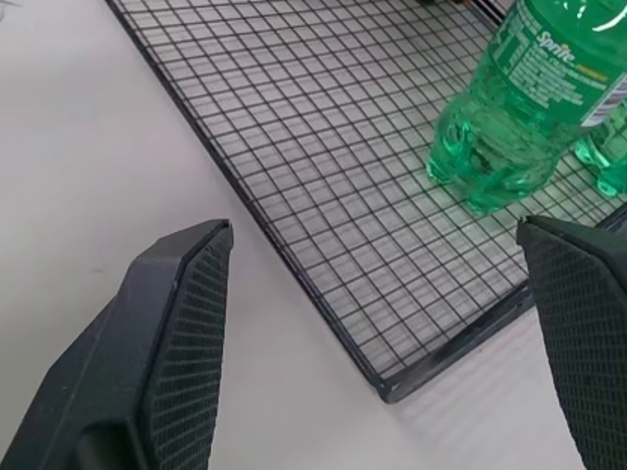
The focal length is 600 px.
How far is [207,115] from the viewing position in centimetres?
28.5

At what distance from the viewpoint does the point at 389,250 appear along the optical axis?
27.6 centimetres

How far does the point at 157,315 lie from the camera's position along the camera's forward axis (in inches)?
2.79

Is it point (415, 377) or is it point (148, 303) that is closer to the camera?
point (148, 303)

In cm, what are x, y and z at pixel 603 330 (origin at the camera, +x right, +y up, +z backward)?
(3.7, -1.2, -7.5)

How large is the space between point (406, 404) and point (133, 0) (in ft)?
0.820

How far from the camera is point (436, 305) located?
26.7cm

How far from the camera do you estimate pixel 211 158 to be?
0.273 meters

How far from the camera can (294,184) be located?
281 millimetres

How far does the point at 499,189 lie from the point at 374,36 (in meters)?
0.141

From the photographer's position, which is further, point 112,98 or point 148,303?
point 112,98

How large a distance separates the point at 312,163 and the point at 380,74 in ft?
0.324

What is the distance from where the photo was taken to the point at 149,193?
9.83 inches

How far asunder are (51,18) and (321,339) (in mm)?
206

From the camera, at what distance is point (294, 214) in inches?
10.61

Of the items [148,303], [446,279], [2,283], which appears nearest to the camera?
[148,303]

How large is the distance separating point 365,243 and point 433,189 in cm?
6.2

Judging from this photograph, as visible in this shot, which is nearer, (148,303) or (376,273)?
(148,303)

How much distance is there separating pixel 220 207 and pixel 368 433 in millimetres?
111

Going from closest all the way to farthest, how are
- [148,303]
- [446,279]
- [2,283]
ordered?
[148,303]
[2,283]
[446,279]

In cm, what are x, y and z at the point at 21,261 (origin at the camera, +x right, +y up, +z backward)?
(-10.5, -0.9, -21.4)

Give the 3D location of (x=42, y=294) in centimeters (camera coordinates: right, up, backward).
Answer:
(-9.5, -2.1, -21.0)

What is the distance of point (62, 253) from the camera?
221 millimetres
